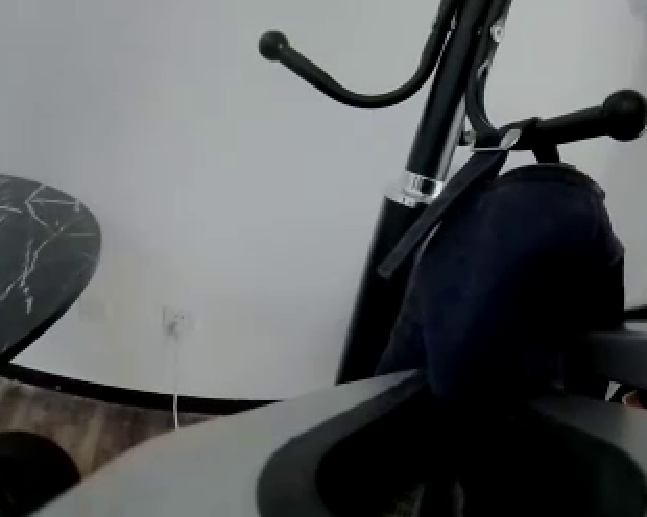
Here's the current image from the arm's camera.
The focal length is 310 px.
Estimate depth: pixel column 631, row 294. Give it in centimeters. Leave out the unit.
92.4
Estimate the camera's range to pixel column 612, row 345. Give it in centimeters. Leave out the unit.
10.0
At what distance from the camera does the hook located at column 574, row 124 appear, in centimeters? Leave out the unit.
9.9
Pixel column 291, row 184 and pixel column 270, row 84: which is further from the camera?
pixel column 291, row 184
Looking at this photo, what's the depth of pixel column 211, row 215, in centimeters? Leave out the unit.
84.3
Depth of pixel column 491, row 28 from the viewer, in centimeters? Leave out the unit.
14.7
